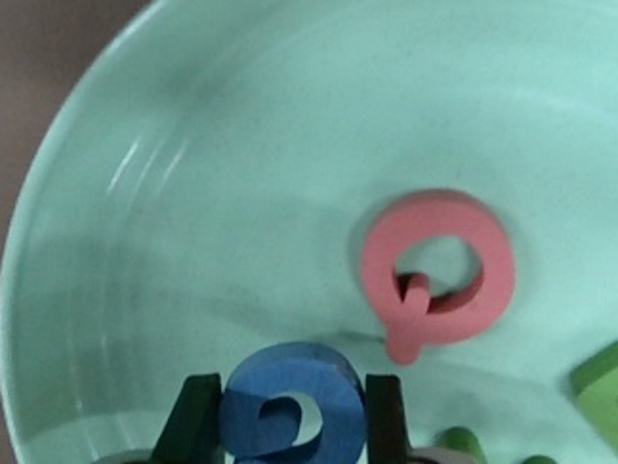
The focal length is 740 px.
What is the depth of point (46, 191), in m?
0.141
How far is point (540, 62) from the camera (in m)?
0.148
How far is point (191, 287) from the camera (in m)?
0.165
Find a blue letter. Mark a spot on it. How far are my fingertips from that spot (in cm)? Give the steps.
Where the fingertips would meet: at (291, 415), depth ~ 16.4 cm
Blue letter: at (327, 442), depth ~ 14.7 cm
Forward = object depth - fingertip depth = 14.7 - 16.4 = -1.7 cm
Right of the fingertips ~ 0.8 cm
Down from the fingertips ~ -0.1 cm
Distance = sqrt(forward**2 + right**2 + down**2) = sqrt((-1.7)**2 + 0.8**2 + (-0.1)**2) = 1.9 cm
